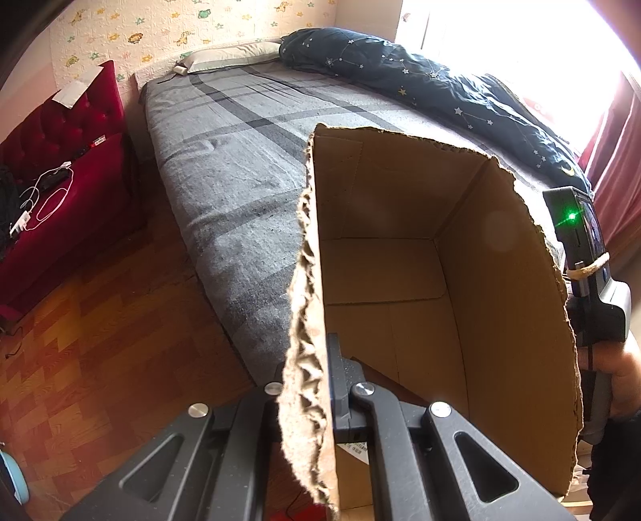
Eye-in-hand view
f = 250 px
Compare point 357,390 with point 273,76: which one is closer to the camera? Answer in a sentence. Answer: Of point 357,390 and point 273,76, the camera is closer to point 357,390.
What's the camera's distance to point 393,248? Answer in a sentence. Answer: The camera is separated from point 393,248 by 187 millimeters.
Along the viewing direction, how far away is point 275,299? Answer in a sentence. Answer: Measured from the camera, point 275,299 is 243 millimeters away.
